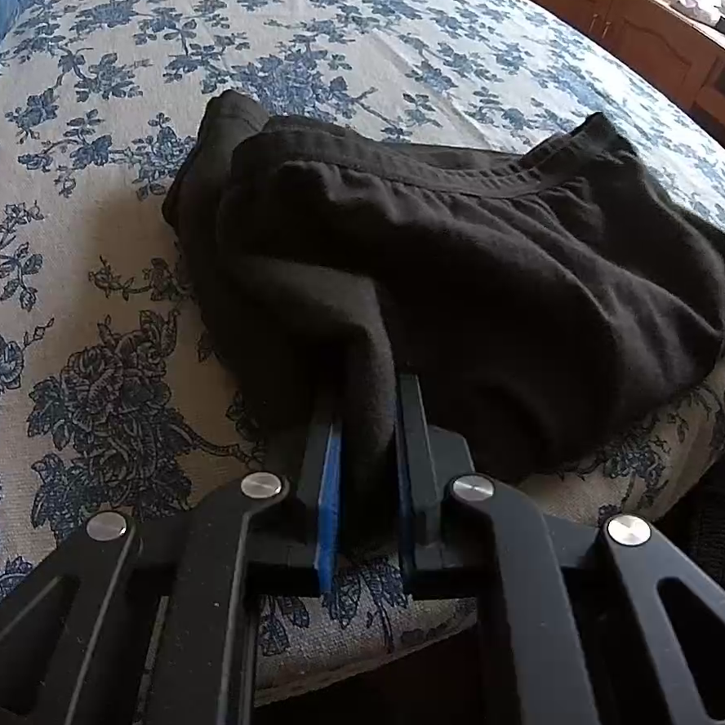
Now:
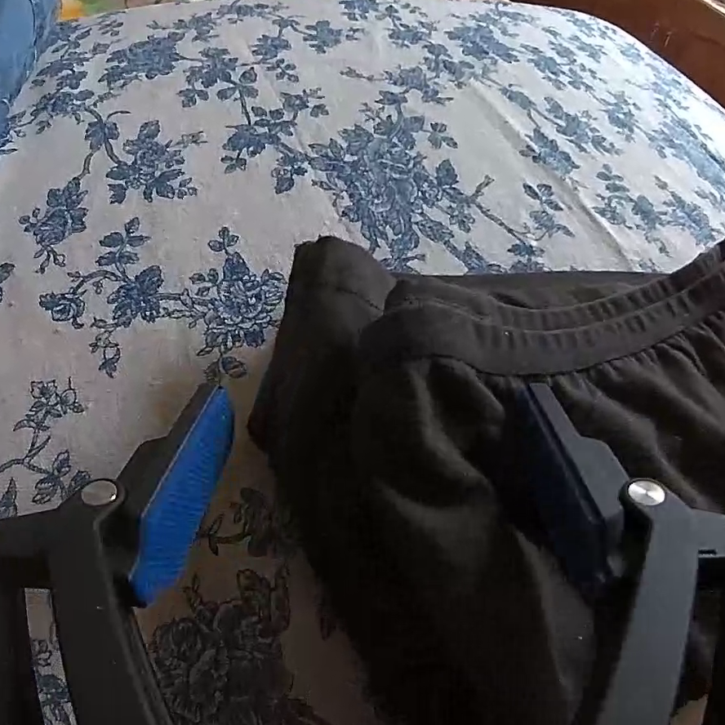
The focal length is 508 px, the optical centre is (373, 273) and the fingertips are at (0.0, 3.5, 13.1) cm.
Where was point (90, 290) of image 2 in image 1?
[57, 150]
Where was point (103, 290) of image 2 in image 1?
[67, 150]
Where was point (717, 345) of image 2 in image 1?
[576, 203]
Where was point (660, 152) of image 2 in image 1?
[542, 84]
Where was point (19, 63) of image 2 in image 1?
[10, 7]
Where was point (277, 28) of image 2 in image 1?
out of view
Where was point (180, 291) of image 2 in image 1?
[123, 148]
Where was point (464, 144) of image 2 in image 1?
[358, 68]
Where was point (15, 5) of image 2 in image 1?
out of view
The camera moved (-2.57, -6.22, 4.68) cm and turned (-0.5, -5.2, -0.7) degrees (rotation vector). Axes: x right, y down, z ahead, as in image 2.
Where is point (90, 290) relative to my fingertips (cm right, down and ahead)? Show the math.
In image 1: (57, 150)
Lens distortion: too large to triangulate
Estimated depth ≈ 15.0 cm
Right of the camera ≈ -9.4 cm
Down from the camera ≈ 0.6 cm
From the fingertips = (right, down, depth) - fingertips = (-9.4, 0.6, 15.0) - (0.0, 3.5, 13.1) = (-9.4, -2.9, 1.9) cm
Between the fingers? no
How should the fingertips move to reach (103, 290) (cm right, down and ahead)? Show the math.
In image 1: (67, 150)
Lens distortion: too large to triangulate
Estimated depth ≈ 15.1 cm
Right of the camera ≈ -8.9 cm
Down from the camera ≈ 0.6 cm
From the fingertips = (right, down, depth) - fingertips = (-8.9, 0.6, 15.1) - (0.0, 3.5, 13.1) = (-8.9, -2.9, 2.0) cm
Between the fingers? no
